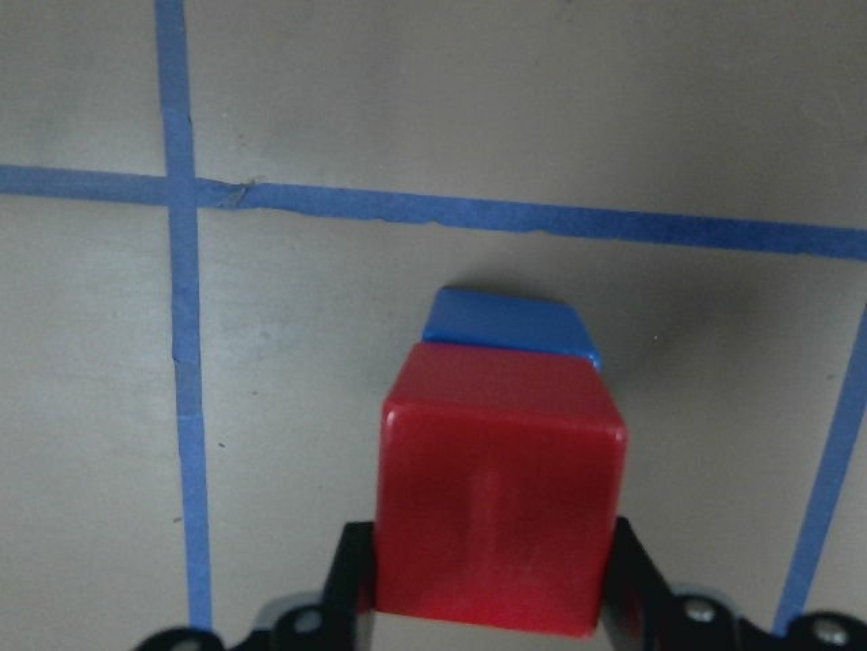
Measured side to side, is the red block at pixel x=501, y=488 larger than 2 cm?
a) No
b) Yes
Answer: b) Yes
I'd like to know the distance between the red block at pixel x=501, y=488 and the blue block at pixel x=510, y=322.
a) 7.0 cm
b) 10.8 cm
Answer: a) 7.0 cm
